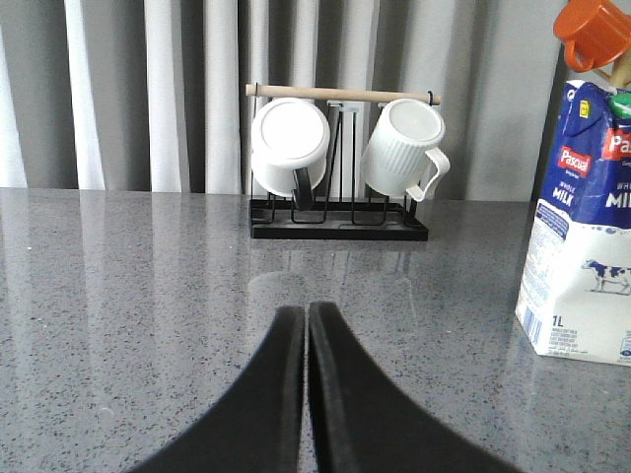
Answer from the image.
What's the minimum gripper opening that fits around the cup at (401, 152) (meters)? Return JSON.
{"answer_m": 0.100}
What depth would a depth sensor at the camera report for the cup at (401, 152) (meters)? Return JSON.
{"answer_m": 0.555}
